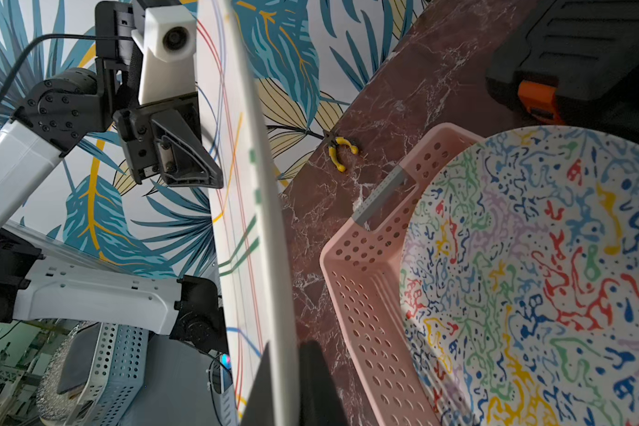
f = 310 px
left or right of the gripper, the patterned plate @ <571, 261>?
Right
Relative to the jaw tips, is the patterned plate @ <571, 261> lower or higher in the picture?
Higher
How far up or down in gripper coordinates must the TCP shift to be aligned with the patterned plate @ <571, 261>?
0.054 metres down
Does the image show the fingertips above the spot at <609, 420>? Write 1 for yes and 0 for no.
1
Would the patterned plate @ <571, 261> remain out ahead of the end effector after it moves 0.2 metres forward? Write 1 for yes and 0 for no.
0
